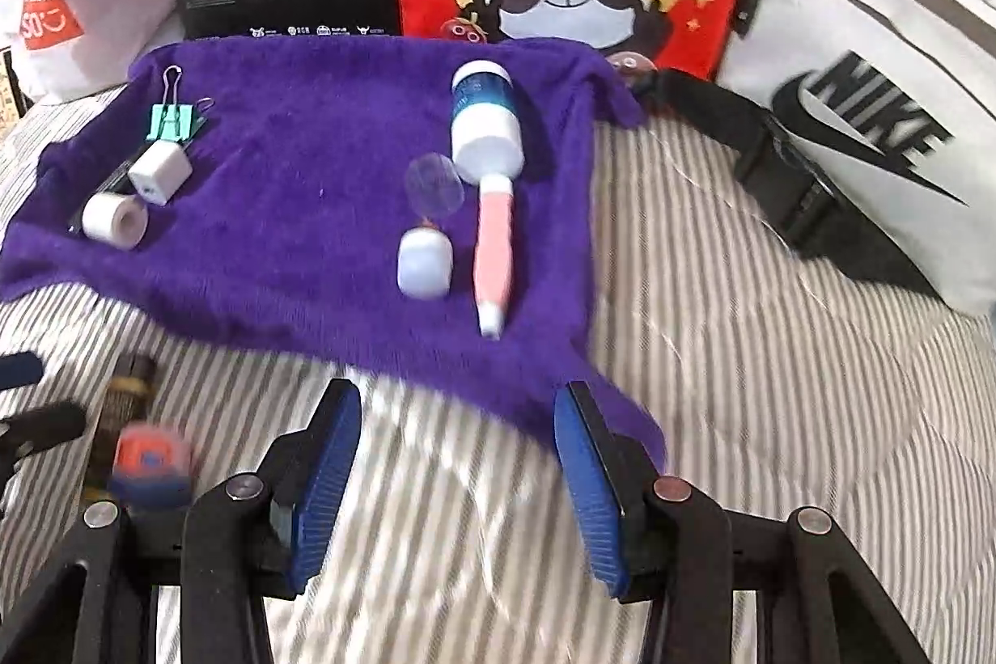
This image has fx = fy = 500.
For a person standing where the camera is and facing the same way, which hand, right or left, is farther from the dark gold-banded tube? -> Right
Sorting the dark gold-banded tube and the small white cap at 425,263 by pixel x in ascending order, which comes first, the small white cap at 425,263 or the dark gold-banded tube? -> The dark gold-banded tube
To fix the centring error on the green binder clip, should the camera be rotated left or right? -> Left
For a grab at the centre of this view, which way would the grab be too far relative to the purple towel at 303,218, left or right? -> Right
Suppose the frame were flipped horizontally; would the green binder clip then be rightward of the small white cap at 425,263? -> Yes
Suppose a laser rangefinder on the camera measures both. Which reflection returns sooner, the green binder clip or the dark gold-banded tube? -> The dark gold-banded tube
